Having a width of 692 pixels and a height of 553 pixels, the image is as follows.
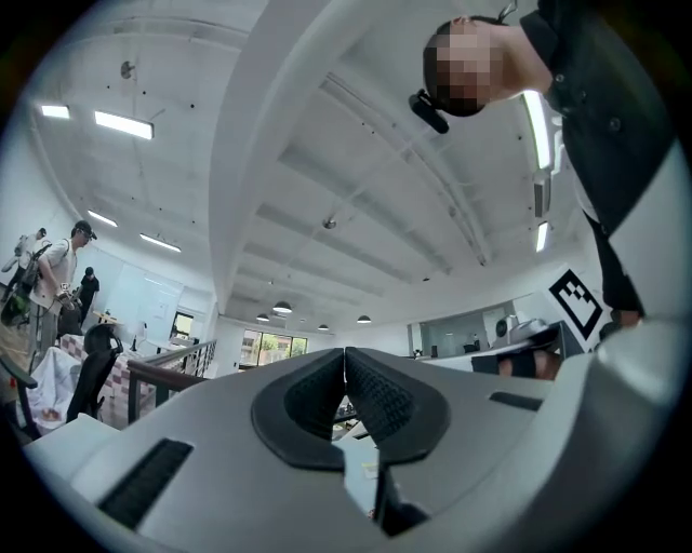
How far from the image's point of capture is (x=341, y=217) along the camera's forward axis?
319.4 cm

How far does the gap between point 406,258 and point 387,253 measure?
667 mm

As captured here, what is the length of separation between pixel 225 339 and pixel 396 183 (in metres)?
7.96

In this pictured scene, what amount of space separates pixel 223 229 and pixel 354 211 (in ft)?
7.46

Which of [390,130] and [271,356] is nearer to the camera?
[390,130]

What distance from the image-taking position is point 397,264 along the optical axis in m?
4.96

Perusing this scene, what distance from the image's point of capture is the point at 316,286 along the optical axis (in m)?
6.16

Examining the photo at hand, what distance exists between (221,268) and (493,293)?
6.86 m

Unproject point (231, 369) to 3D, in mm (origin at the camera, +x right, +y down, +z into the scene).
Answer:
(-4698, 4072, 5402)

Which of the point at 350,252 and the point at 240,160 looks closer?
the point at 240,160

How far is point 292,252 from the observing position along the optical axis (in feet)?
14.54

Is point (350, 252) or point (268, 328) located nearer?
point (350, 252)

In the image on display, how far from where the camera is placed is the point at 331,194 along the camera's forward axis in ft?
8.29

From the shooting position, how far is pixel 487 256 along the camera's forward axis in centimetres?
360.1

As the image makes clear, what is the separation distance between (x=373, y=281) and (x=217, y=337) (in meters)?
6.83

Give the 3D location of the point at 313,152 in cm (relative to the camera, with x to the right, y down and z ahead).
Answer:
(-44.4, -171.0, 197.9)

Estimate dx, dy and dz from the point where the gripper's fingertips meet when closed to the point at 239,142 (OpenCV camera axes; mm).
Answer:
(-582, -773, 542)

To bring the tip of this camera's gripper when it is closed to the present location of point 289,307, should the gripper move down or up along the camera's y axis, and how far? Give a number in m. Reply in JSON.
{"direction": "down", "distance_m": 0.875}

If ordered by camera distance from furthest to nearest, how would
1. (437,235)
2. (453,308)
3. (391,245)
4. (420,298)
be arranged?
(420,298) > (453,308) > (391,245) > (437,235)

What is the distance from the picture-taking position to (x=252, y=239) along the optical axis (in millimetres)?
3905

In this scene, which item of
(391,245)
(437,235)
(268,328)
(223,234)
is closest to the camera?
(223,234)

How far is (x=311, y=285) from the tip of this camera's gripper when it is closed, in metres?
6.09

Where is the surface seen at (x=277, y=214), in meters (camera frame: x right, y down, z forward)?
(-1.427, -1.251, 3.212)

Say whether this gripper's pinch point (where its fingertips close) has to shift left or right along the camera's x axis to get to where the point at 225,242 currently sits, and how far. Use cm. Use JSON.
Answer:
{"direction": "left", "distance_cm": 130.6}

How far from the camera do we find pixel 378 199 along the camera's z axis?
2.73 m

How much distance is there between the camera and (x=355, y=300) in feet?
23.95

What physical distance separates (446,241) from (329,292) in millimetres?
4630
